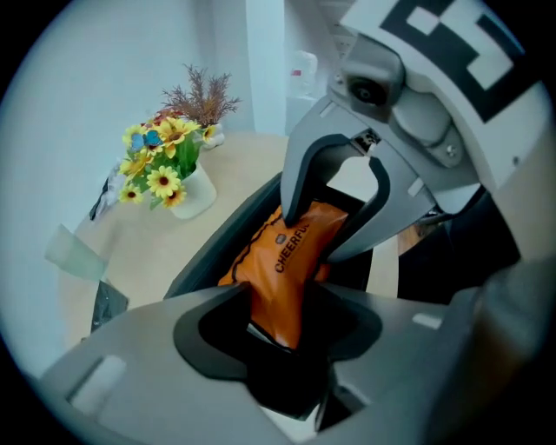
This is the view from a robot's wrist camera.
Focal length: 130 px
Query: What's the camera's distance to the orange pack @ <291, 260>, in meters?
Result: 0.104 m.
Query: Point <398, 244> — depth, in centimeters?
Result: 20.0 cm.
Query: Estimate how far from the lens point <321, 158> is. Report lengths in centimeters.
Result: 9.5 cm.
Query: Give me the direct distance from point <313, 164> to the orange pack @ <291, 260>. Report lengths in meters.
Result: 0.078 m.
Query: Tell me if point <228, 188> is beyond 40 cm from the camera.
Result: No.
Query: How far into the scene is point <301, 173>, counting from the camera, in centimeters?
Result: 9.7 cm.
